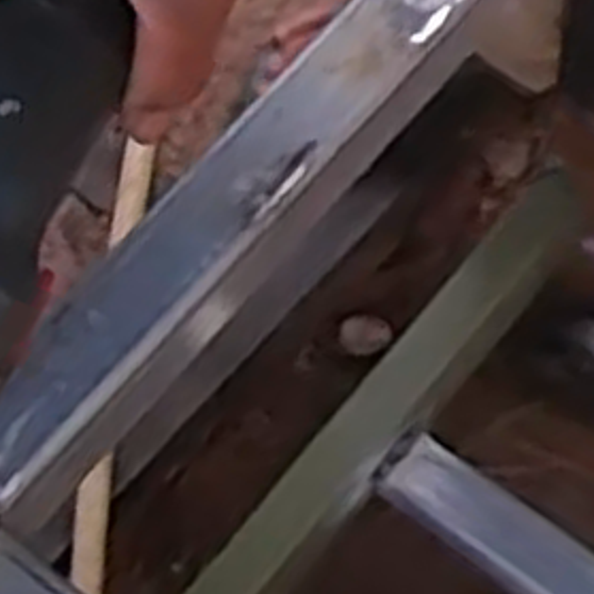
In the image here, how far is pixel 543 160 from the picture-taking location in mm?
920

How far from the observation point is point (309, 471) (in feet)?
2.386

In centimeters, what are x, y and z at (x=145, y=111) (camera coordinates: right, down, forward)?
(-4.1, -5.0, 41.7)

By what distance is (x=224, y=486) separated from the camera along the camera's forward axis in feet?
2.786

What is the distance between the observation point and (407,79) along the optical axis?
1.632 ft

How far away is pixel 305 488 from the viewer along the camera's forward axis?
726 mm

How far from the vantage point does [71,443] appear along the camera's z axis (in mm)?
455

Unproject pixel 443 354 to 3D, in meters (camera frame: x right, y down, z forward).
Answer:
(0.074, 0.029, 0.750)

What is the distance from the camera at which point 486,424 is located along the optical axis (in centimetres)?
84.7

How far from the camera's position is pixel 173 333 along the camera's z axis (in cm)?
46.9

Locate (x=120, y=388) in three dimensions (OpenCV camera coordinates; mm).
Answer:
(-53, 28, 458)

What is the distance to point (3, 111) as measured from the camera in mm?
378
